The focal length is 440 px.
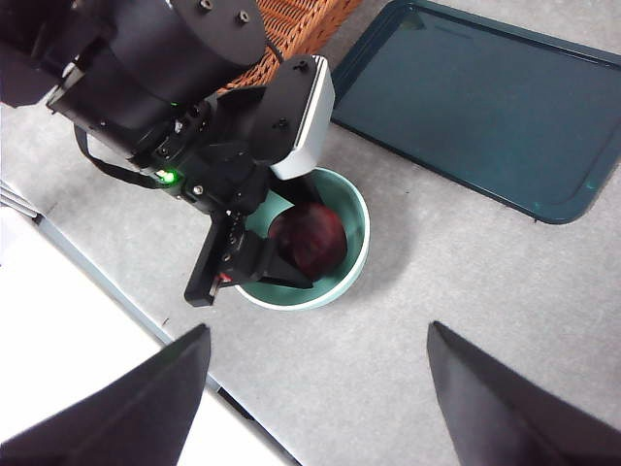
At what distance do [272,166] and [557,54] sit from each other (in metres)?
0.315

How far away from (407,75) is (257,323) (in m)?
0.278

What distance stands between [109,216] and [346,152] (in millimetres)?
268

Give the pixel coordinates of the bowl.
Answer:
[355,263]

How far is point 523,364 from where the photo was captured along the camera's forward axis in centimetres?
30.8

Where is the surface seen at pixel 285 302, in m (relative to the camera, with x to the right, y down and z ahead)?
(-0.024, 0.052, 0.320)

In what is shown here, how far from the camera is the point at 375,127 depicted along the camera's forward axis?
41.8cm

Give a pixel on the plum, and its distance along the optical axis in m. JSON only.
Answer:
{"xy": [308, 238], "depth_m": 0.313}

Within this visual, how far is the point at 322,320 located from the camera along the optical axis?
363 mm

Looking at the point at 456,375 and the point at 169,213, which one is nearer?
the point at 456,375

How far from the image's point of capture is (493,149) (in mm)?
374

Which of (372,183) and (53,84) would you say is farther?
(372,183)

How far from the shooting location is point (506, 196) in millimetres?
354

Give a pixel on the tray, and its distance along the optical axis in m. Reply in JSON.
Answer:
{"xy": [484, 106], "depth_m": 0.393}

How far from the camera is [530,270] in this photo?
0.331m

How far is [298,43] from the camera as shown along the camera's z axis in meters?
0.412

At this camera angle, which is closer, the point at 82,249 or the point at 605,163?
the point at 605,163

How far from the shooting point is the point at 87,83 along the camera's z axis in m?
0.196

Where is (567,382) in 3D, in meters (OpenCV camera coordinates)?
(0.168, 0.102, 0.296)

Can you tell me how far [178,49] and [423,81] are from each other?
30.0 cm
